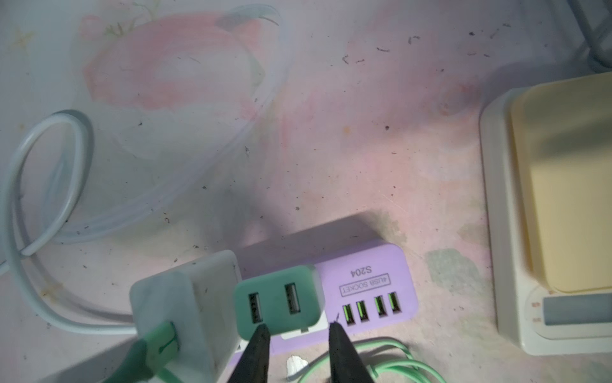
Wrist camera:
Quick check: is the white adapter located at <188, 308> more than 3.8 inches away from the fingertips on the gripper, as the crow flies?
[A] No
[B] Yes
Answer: A
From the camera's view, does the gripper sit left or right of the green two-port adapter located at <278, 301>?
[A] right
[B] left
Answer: A
